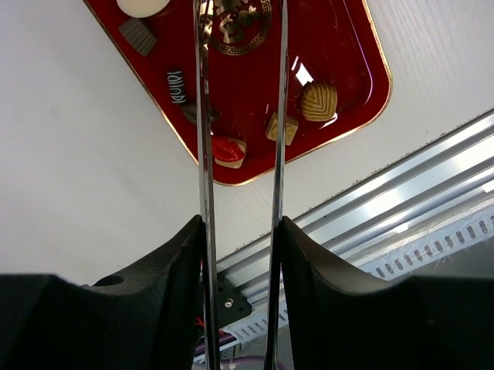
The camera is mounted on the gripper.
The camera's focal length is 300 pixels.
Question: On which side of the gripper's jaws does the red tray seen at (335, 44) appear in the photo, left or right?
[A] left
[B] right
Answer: [B] right

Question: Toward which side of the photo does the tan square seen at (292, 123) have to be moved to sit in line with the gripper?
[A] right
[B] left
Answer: [B] left

